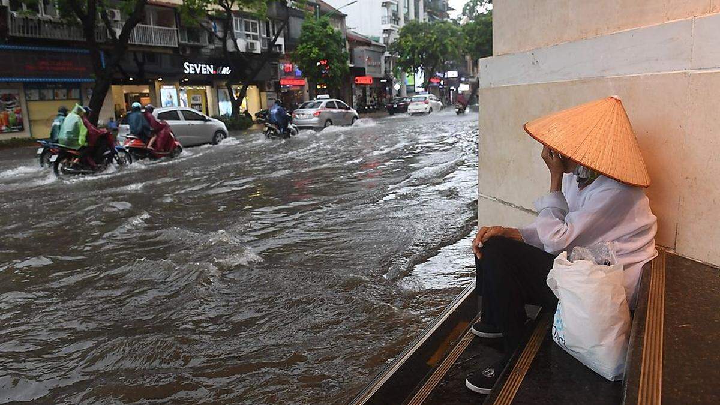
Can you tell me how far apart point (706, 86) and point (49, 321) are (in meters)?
4.47

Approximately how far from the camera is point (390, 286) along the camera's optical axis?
4.59 metres

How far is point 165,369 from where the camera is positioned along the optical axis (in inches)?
132

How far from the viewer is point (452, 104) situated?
63.5 m

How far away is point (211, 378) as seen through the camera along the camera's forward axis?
3219mm

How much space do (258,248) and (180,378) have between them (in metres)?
2.69

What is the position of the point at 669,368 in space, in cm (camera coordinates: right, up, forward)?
(87, -47, 152)

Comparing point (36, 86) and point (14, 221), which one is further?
point (36, 86)

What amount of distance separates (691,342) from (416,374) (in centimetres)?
140

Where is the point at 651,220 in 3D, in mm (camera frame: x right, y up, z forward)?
(1242, -77, 2301)

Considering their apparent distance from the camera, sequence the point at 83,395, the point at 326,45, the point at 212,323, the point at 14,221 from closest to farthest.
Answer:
1. the point at 83,395
2. the point at 212,323
3. the point at 14,221
4. the point at 326,45

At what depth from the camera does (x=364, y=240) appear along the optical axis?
19.8 ft

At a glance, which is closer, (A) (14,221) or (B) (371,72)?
(A) (14,221)

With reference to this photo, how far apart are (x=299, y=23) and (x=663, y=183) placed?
1508 inches

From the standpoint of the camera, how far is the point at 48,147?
1187 centimetres

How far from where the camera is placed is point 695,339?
5.52 ft

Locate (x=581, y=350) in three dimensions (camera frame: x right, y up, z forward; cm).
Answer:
(82, -55, 200)

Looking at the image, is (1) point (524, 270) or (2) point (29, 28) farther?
(2) point (29, 28)

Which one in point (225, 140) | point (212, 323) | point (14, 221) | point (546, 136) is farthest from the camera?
point (225, 140)

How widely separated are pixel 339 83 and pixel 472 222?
31.5 m

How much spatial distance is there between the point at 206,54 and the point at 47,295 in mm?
27587

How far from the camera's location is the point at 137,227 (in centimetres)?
690

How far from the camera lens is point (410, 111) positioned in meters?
38.4
